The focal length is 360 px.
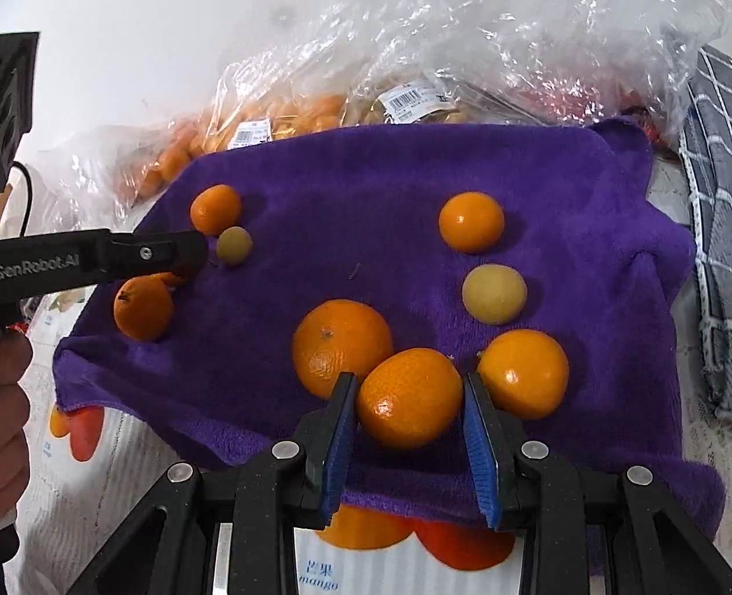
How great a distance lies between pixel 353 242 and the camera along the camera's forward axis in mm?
206

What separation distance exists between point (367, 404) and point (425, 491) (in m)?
0.03

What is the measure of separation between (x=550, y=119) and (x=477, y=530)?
25.7 centimetres

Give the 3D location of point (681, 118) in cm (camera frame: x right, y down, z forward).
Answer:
(20.6, -12.2, 14.3)

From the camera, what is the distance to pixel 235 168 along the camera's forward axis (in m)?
0.27

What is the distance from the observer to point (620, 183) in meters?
0.14

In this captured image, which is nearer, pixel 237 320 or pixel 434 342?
pixel 434 342

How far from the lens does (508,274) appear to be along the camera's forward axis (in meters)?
0.14

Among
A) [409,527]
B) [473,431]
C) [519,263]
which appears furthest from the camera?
[519,263]

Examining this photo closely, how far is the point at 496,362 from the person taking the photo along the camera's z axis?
116mm

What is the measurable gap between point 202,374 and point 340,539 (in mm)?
112

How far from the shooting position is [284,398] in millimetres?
157

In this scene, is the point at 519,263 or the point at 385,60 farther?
the point at 385,60

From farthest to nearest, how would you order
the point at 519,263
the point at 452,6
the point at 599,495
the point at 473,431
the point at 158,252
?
the point at 452,6 → the point at 519,263 → the point at 158,252 → the point at 473,431 → the point at 599,495

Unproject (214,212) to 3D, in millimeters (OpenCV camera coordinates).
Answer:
(-110, -59, 235)

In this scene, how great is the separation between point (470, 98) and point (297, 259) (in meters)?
0.17

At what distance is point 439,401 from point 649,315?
88 mm

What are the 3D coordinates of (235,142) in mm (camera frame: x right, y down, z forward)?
(-134, -153, 317)

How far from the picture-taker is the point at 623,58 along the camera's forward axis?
149 mm

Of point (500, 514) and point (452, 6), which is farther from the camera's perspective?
point (452, 6)

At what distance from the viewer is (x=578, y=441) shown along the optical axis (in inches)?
4.13

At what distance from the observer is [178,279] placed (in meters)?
0.22

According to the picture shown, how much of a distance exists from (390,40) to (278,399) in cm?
29.8
